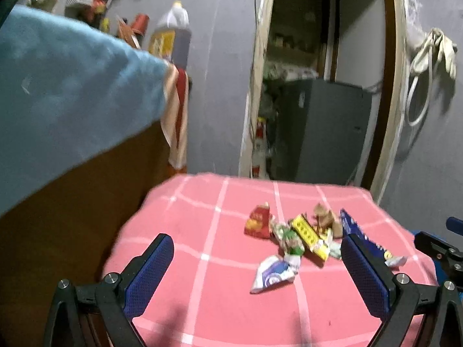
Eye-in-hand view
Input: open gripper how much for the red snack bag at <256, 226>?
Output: 0.030 m
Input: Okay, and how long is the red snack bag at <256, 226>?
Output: 0.044 m
